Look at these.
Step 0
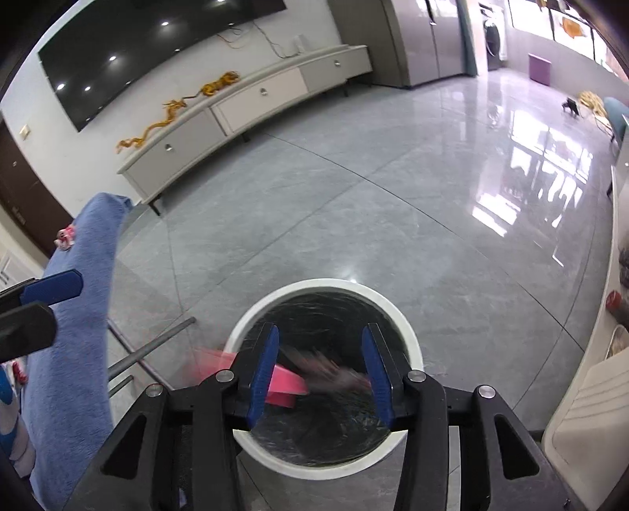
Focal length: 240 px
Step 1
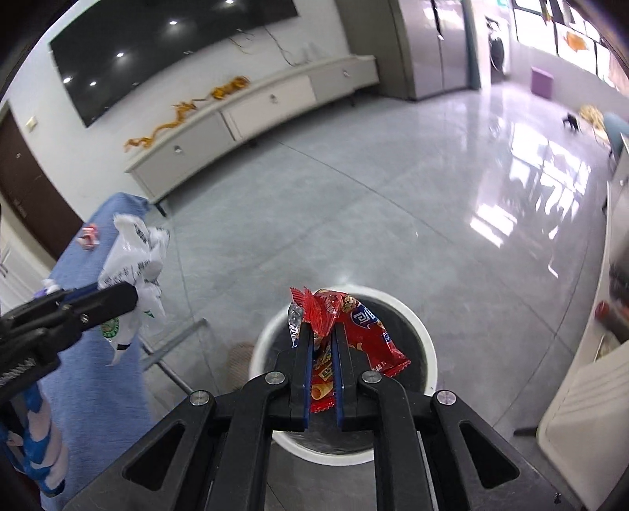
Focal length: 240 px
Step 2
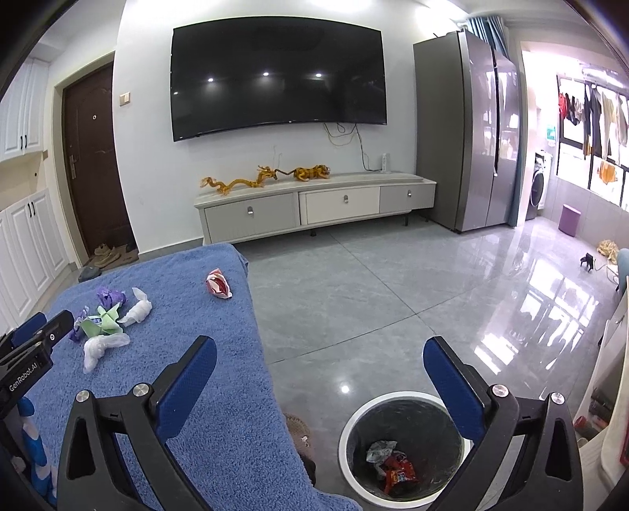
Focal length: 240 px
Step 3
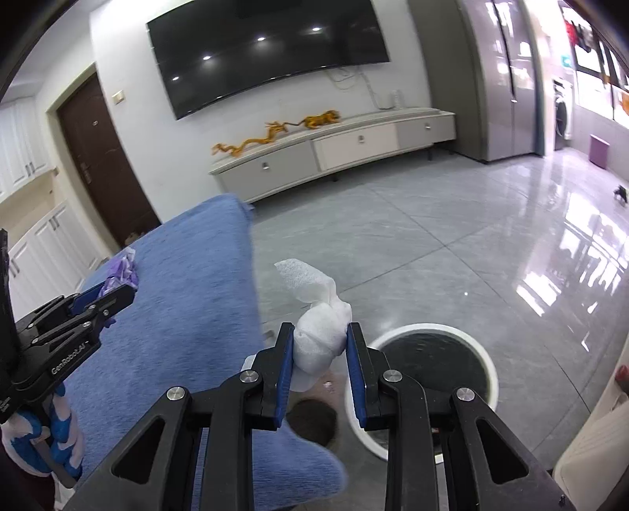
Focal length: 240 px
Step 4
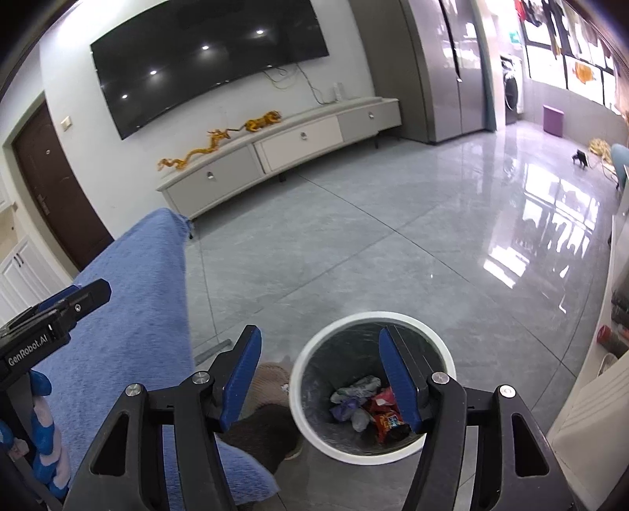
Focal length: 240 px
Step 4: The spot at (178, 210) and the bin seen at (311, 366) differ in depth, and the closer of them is the bin seen at (311, 366).
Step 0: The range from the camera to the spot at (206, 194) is 112 centimeters.
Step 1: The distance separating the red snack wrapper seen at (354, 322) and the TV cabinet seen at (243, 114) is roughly 146 centimeters.
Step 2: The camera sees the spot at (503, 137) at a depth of 141 centimeters.
